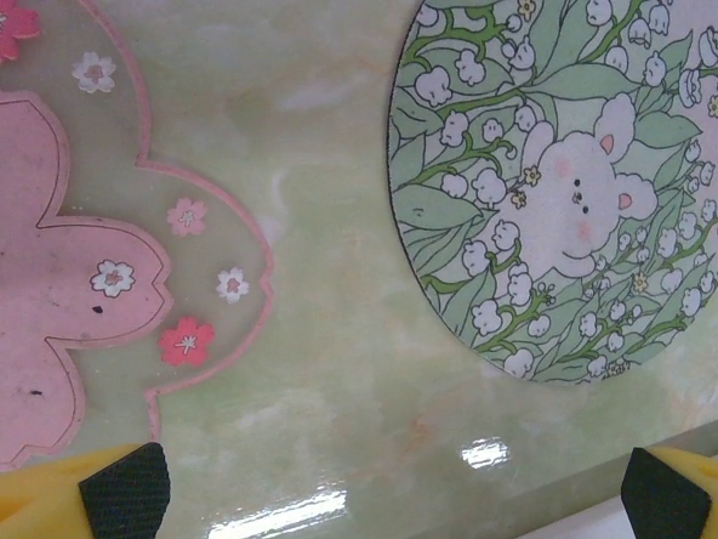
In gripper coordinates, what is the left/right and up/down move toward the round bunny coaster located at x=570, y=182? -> Right: 6.6cm; up: 2.0cm
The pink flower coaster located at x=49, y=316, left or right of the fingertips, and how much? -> Left: 9.3cm
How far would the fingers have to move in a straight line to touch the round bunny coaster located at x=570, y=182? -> 13.1cm
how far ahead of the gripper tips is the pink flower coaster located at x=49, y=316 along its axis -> 3.7cm
